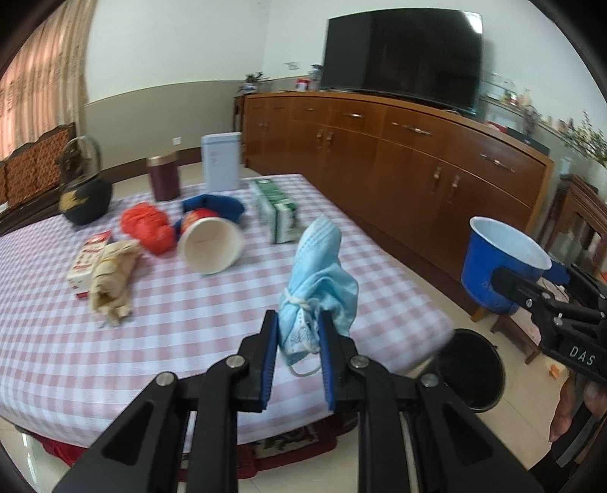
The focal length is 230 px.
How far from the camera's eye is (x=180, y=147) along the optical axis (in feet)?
6.993

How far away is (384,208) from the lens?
108.1 cm

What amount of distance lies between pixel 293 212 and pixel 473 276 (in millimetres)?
229

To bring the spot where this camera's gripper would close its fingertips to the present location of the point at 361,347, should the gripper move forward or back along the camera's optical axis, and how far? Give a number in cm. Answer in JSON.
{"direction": "forward", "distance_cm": 6.8}

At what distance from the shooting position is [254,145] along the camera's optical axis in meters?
1.933

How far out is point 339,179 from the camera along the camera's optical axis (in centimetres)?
126.3

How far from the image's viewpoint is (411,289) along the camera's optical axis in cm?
26.5

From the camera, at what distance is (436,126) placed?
0.705 meters

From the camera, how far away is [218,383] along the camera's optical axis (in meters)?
0.062

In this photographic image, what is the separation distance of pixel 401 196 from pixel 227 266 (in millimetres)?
954

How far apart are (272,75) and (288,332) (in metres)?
2.788

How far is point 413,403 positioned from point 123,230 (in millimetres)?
369

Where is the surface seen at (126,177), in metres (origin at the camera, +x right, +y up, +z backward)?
(-1.863, 0.888, -1.916)

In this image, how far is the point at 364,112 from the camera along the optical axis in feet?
3.150

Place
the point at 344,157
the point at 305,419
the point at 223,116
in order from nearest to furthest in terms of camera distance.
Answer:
the point at 305,419 < the point at 344,157 < the point at 223,116

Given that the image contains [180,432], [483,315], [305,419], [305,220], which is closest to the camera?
[180,432]

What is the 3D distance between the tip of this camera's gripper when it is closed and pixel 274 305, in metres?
0.108

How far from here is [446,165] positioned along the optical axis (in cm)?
73.8

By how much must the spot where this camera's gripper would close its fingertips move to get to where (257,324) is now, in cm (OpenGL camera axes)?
(-3.7, -2.9, -8.3)

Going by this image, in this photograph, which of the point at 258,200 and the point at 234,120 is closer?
the point at 258,200

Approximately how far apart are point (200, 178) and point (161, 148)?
2.572 ft

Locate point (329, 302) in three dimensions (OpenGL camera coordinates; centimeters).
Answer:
(1.8, -2.4, -12.1)

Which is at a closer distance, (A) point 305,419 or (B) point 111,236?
(A) point 305,419

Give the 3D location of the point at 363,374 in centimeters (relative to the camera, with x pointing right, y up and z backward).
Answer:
(2.2, -3.9, -6.8)

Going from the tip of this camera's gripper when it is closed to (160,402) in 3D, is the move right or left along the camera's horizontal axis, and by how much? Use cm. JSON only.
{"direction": "left", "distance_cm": 4.0}

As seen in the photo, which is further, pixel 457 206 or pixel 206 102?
pixel 206 102

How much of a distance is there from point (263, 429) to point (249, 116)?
229.6 cm
